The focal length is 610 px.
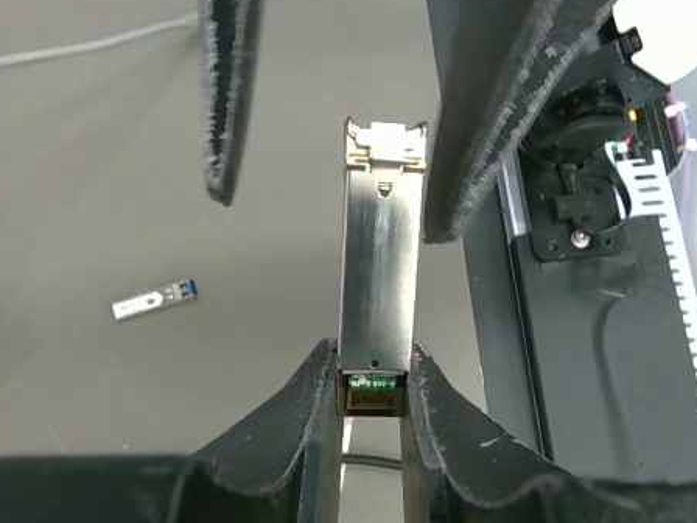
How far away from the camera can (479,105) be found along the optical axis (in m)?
0.100

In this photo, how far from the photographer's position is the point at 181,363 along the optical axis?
43.1cm

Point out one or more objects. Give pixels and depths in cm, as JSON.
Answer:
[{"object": "slim silver module", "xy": [378, 259], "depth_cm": 10.7}]

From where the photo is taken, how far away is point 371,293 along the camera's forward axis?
0.353 feet

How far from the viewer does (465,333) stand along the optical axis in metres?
0.439

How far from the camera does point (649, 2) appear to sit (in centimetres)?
30.9

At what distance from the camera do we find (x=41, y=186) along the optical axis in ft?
1.526

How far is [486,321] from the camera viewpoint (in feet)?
1.462

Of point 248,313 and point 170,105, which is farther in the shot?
point 170,105

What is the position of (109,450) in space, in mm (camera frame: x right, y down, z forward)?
(-163, 129, 415)

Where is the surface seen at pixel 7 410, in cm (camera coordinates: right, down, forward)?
(-23.6, 10.3, 42.1)

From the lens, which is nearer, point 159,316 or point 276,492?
point 276,492

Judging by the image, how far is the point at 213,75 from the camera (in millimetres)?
93

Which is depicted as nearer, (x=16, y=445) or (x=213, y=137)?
(x=213, y=137)

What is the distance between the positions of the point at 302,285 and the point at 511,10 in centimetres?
36.3

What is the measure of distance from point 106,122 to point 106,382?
0.658 ft

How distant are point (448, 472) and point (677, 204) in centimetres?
46.7

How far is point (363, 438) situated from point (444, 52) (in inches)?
12.34
